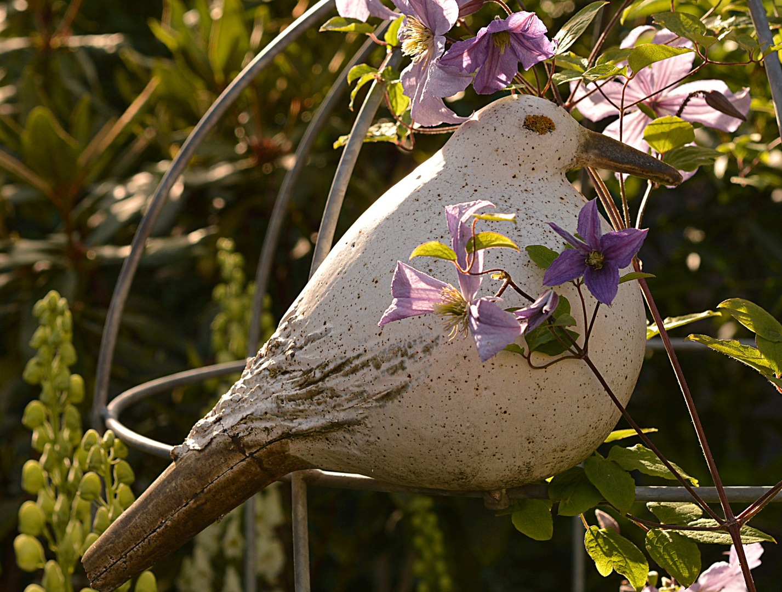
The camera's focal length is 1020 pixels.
From the green leaf seen at (724, 535) to the pink clematis flower seen at (660, 95) it is 0.227 metres.
Measured in 3D, the distance from the point at (530, 429) to the ceramic bird sculpture seen at (411, 358) is 0.058 metres.
The distance from the camera to the point at (530, 429) is 0.427 metres.
The green leaf seen at (724, 535) sits 0.461 metres from the camera.
Of the ceramic bird sculpture and the pink clematis flower seen at (660, 95), the one farther from the camera is the pink clematis flower.
In this image, the depth of the point at (342, 334) is roughly 0.443 metres.
